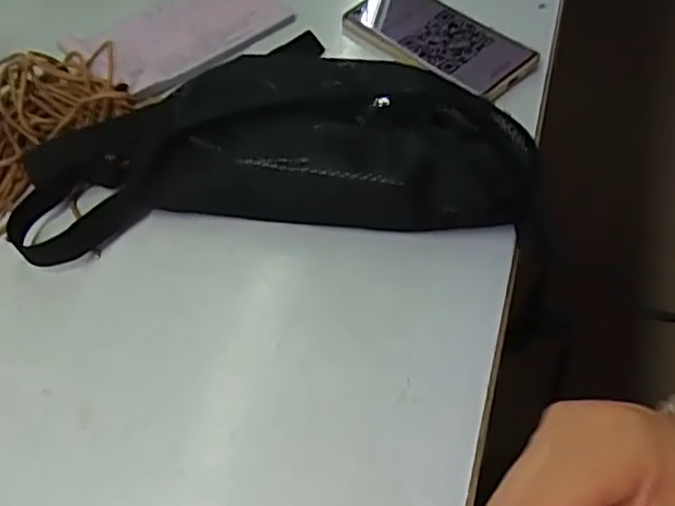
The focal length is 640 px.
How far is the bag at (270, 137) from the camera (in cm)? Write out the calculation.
Edges: (9, 217), (535, 170)
Actual span: about 39.2 cm
Span in pixels = sqrt((535 - 9)^2 + (217 - 170)^2) = 528 px
Depth = focal length * actual span / span in pixels = 640 * 39.2 / 528 = 47.5 cm
